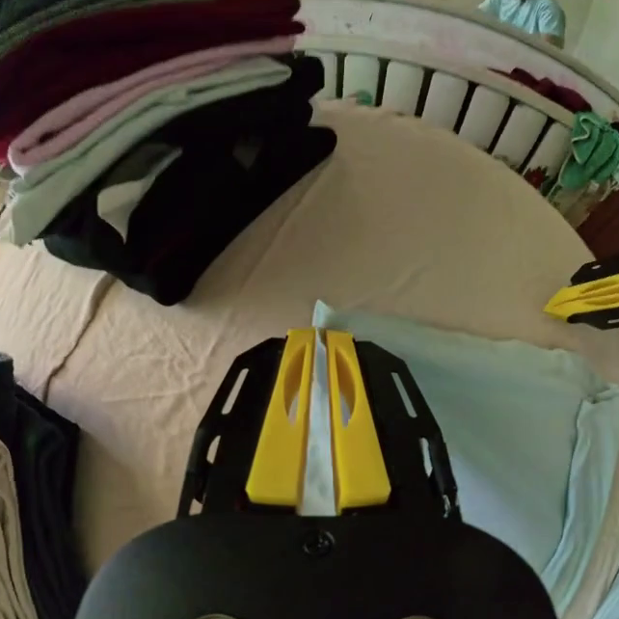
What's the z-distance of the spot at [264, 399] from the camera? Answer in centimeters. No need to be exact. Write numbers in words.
Eight centimetres.
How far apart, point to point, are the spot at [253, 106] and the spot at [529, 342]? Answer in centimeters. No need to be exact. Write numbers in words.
Thirty-eight centimetres.
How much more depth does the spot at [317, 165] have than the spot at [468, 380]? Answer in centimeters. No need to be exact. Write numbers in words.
Fourteen centimetres.
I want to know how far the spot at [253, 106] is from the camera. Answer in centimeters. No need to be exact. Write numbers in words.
Twenty-three centimetres.
